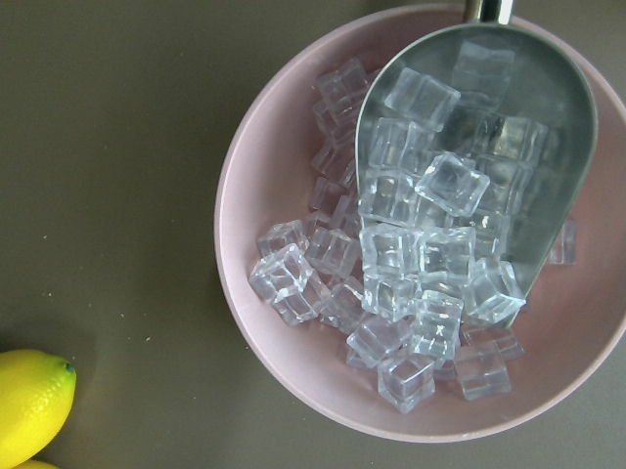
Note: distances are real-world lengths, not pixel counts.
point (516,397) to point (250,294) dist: 14.4 cm
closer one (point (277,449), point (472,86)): Point (472,86)
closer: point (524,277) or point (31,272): Point (524,277)
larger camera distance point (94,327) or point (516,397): Point (94,327)
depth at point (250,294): 23.4 cm
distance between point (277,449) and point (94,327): 15.4 cm
